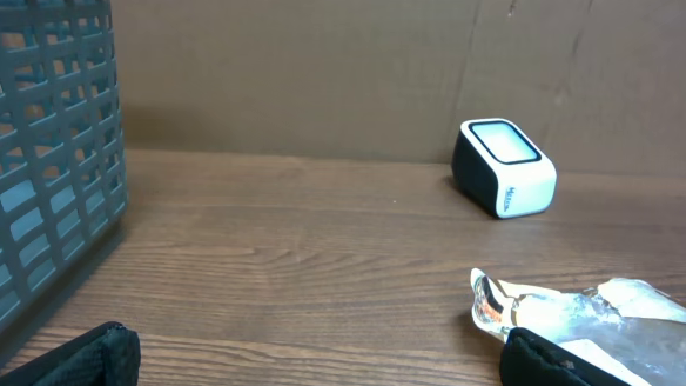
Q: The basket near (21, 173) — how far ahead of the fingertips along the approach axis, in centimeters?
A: 16.2 centimeters
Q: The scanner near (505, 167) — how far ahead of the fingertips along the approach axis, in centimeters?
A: 36.4 centimeters
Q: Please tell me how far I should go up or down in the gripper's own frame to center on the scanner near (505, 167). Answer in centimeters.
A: 8.4 centimeters down
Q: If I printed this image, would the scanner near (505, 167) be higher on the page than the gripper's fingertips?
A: yes
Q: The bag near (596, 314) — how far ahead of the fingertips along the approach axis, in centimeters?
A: 16.3 centimeters
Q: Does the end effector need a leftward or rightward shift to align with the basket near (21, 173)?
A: left
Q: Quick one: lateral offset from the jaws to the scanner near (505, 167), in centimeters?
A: 22.9 centimeters right
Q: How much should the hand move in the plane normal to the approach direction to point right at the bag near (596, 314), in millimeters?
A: 223 millimeters right, 135 millimeters down
